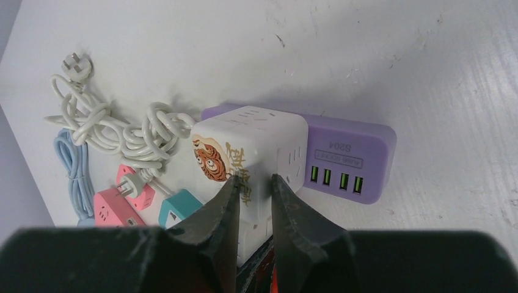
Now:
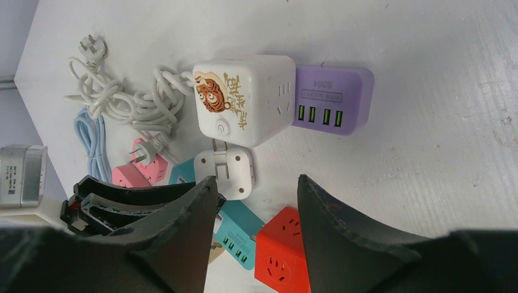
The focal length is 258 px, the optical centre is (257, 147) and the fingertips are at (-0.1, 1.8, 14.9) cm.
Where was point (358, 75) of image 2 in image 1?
[382, 142]
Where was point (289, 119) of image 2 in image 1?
[299, 182]
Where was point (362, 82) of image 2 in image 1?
[387, 149]
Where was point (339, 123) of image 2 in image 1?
[358, 190]
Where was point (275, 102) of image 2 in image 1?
[284, 171]
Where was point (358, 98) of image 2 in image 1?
[382, 166]
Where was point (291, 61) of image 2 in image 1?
[303, 122]
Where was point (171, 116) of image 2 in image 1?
[163, 154]
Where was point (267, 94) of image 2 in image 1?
[275, 167]
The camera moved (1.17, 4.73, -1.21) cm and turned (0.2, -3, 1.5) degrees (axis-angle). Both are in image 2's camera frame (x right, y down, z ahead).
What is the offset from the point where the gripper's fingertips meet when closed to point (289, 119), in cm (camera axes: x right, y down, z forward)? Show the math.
In image 1: (299, 182)
Lens distortion: small
Corrected for the turn = (299, 182) rotated by (-0.2, 3, -1.5) degrees = (314, 182)
Disparity in y = 182 - 119 = 63 px
Pixels from centre = 182 - 147 = 35 px
Depth = (focal length * move down - pixels from centre * move ahead) / disparity = (258 * 4.73 - 35 * (-1.21)) / 63 = (1220.34 - (-42.35)) / 63 = 1262.69 / 63 = 20.0 cm
Right of the camera = (x - centre x) * depth / focal length = (289 - 257) * 20.0 / 258 = 2.5 cm
Down from the camera = (y - centre y) * depth / focal length = (119 - 147) * 20.0 / 258 = -2.2 cm
From the fingertips = (right, down, depth) - fingertips = (2.5, -2.2, 20.0) - (-0.1, 1.8, 14.9) = (2.6, -4.0, 5.1) cm
Is that point where the fingertips would close? no
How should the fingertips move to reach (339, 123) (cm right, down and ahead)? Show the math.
In image 1: (358, 190)
Lens distortion: small
Corrected for the turn = (358, 190) rotated by (-0.2, 3, -1.5) degrees = (375, 189)
Disparity in y = 189 - 123 = 66 px
Pixels from centre = 189 - 147 = 42 px
Depth = (focal length * move down - pixels from centre * move ahead) / disparity = (258 * 4.73 - 42 * (-1.21)) / 66 = (1220.34 - (-50.82)) / 66 = 1271.16 / 66 = 19.3 cm
Right of the camera = (x - centre x) * depth / focal length = (339 - 257) * 19.3 / 258 = 6.1 cm
Down from the camera = (y - centre y) * depth / focal length = (123 - 147) * 19.3 / 258 = -1.8 cm
From the fingertips = (right, down, depth) - fingertips = (6.1, -1.8, 19.3) - (-0.1, 1.8, 14.9) = (6.2, -3.6, 4.4) cm
Is that point where the fingertips would close? no
